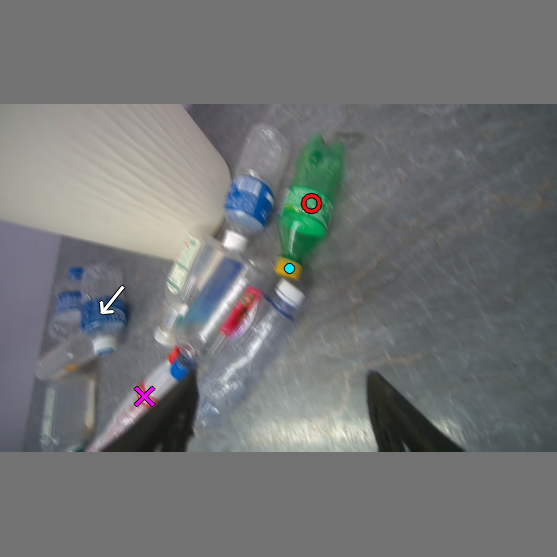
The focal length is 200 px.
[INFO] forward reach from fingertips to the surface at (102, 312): 227 millimetres.
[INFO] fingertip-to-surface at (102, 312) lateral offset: Left by 323 millimetres.
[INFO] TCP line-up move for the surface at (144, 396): Left by 191 millimetres, down by 182 millimetres.
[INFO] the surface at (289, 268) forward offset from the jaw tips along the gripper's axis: 140 millimetres.
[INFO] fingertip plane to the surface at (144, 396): 111 millimetres.
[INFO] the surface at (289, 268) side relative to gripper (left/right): Right.
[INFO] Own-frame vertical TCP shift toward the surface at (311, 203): Up.
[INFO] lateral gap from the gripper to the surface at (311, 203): Right by 35 millimetres.
